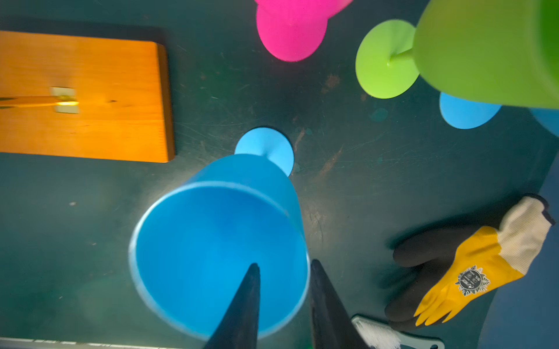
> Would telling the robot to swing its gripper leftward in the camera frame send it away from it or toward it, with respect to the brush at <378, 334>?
Away from it
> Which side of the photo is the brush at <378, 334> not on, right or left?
Left
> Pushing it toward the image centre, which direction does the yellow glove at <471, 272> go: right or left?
Left
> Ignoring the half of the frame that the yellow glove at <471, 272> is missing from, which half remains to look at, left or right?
Right
